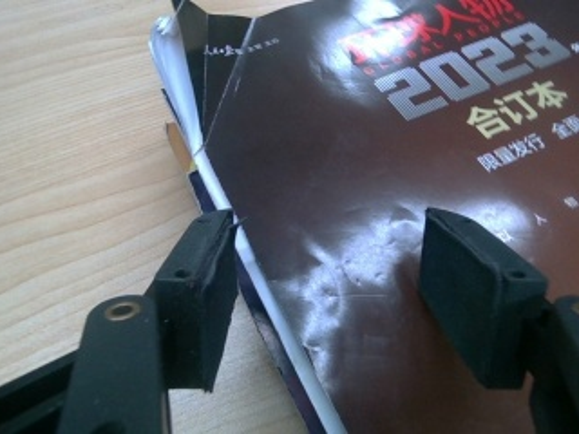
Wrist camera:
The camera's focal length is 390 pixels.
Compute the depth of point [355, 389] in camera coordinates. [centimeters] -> 8.5 cm
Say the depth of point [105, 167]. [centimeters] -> 18.0 cm
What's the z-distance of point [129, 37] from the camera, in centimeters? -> 22.4 cm
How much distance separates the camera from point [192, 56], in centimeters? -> 14.3 cm
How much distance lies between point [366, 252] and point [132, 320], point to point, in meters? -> 0.059 m
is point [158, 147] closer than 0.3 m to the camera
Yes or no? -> Yes
